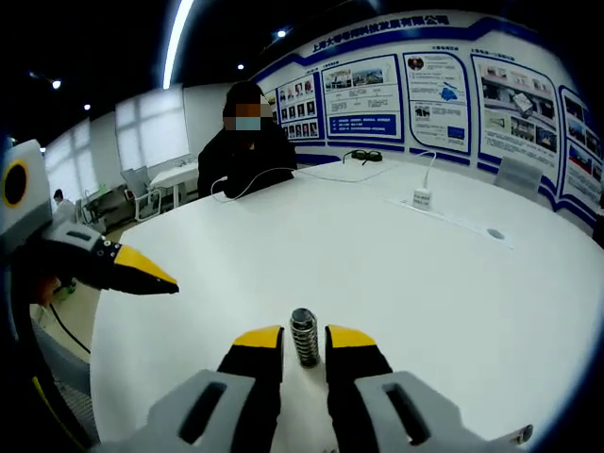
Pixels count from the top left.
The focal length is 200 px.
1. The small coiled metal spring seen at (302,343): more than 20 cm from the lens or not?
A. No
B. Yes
A
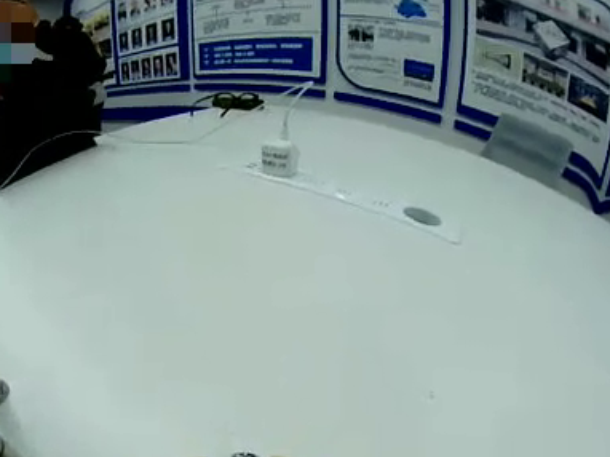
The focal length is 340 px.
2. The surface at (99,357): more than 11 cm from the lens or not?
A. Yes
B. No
A
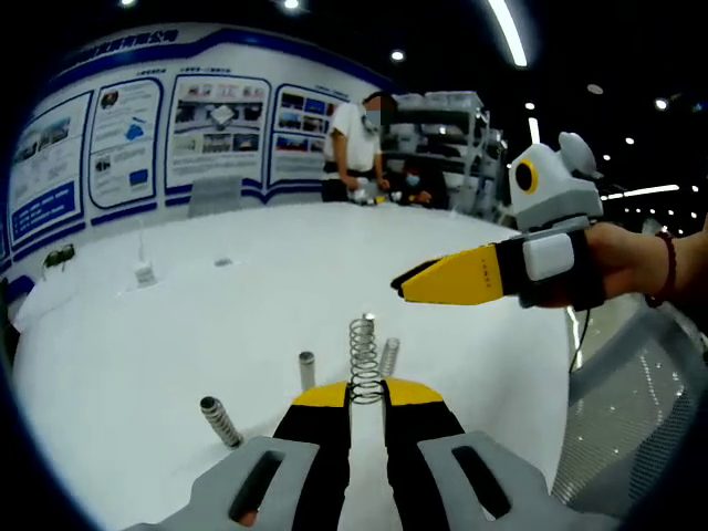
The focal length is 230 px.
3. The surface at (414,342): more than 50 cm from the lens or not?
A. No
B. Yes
A
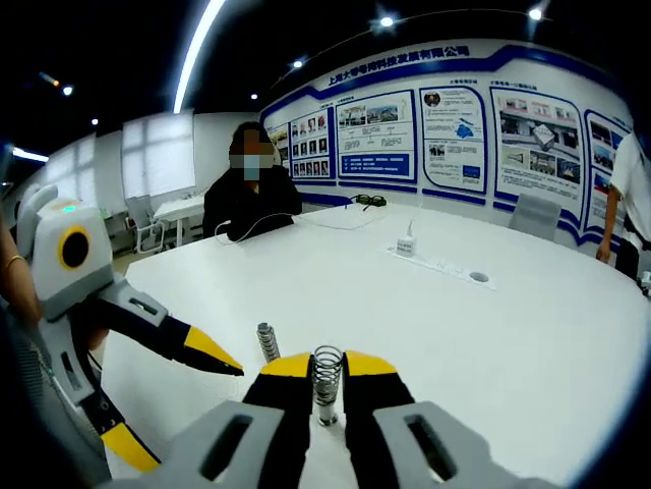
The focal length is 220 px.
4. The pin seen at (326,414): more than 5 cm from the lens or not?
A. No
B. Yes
B
